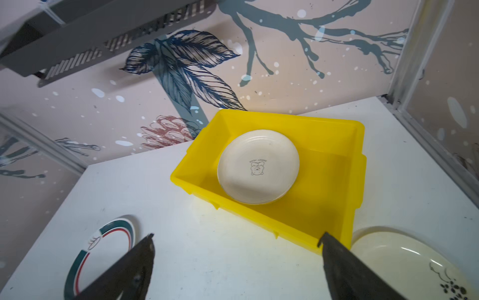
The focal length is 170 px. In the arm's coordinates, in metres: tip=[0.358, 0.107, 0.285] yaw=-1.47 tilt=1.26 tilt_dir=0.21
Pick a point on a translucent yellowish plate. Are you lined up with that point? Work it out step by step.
Translucent yellowish plate: at (404, 262)
Going straight down, the gripper lands at: (288, 296)
Gap right in the image ≈ 0.185 m
Gap up in the image ≈ 0.033 m
Image right, in the arm's axes = (cos(yaw), sin(yaw)) = (cos(-1.47), sin(-1.47)) = (0.101, -0.995)
Image up, in the arm's axes = (-sin(yaw), cos(yaw)) = (0.995, 0.101)
Move = gap right × image right + gap up × image up = 0.185 × (0.101, -0.995) + 0.033 × (0.995, 0.101) = (0.052, -0.181) m
New position = tip + move = (0.358, 0.107) + (0.052, -0.181) = (0.410, -0.074) m
Distance to move = √(0.052² + (-0.181)²) = 0.188 m
Lined up (within 0.02 m)? 0.188 ≥ 0.02, so no
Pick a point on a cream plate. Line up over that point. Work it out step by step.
Cream plate: at (257, 166)
Going straight down, the gripper lands at: (288, 296)
Gap right in the image ≈ -0.022 m
Gap up in the image ≈ 0.232 m
Image right, in the arm's axes = (cos(yaw), sin(yaw)) = (cos(-1.47), sin(-1.47)) = (0.101, -0.995)
Image up, in the arm's axes = (-sin(yaw), cos(yaw)) = (0.995, 0.101)
Move = gap right × image right + gap up × image up = -0.022 × (0.101, -0.995) + 0.232 × (0.995, 0.101) = (0.229, 0.045) m
New position = tip + move = (0.358, 0.107) + (0.229, 0.045) = (0.587, 0.152) m
Distance to move = √(0.229² + 0.045²) = 0.233 m
Lined up before moving (within 0.02 m)? 0.233 ≥ 0.02, so no
